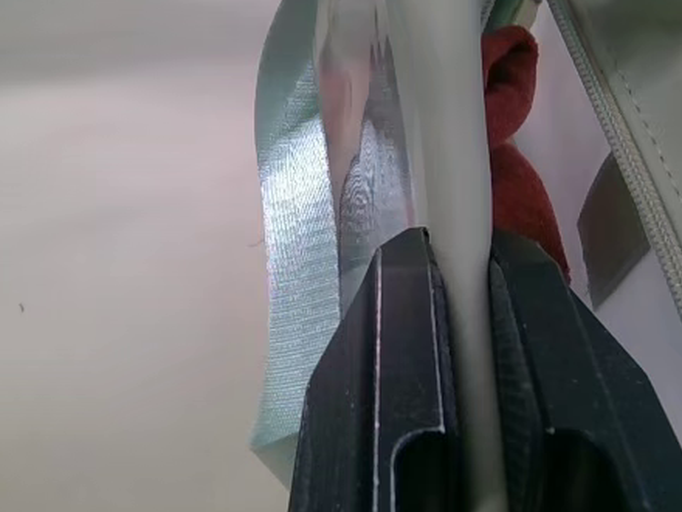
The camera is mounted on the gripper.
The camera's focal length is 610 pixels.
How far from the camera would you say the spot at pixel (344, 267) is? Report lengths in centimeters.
13.6 cm
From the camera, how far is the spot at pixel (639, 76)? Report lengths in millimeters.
99 mm
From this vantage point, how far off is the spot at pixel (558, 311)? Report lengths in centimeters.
6.8 cm
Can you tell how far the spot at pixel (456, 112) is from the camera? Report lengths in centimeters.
8.4 cm
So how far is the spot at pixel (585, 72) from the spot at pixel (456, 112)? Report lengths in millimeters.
34 mm
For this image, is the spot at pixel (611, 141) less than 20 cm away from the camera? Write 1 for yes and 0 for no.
1
